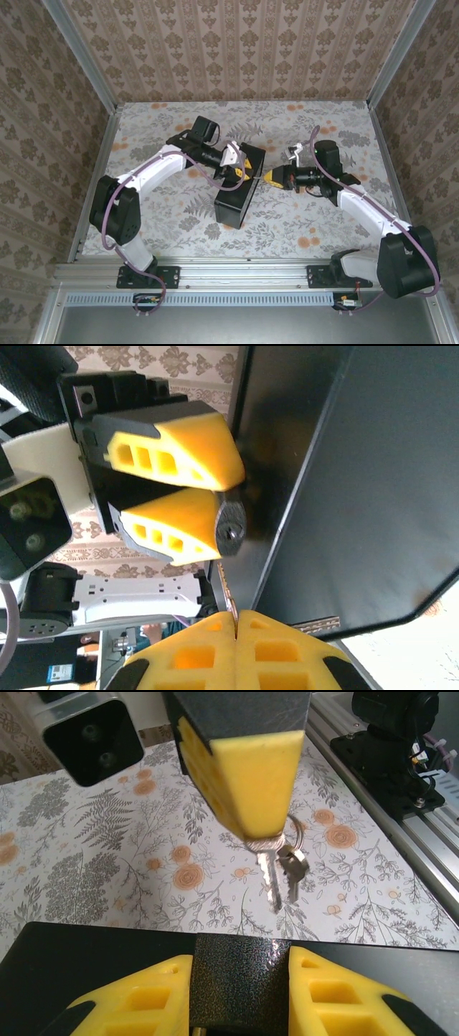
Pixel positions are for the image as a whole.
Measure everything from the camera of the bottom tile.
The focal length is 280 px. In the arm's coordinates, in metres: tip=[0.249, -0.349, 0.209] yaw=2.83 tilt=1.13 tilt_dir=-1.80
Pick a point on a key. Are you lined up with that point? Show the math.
Key: pixel (271, 879)
Going straight down, the gripper lands at: (237, 966)
Error right in the picture ~ 0.015 m
Error up in the picture ~ 0.027 m
Picture right, in the arm's axes = (cos(yaw), sin(yaw)) = (cos(2.83), sin(2.83)) = (-0.952, 0.307)
Picture up, in the arm's axes = (-sin(yaw), cos(yaw)) = (-0.307, -0.952)
Move = error right * picture right + error up * picture up = 0.015 * (-0.952, 0.307) + 0.027 * (-0.307, -0.952) = (-0.023, -0.021) m
Target = tip + move = (0.249, -0.349) + (-0.023, -0.021) = (0.226, -0.370) m
Length of the move = sqrt((-0.023)**2 + (-0.021)**2) = 0.031 m
Lined up (within 0.02 m)? 0.031 >= 0.02, so no
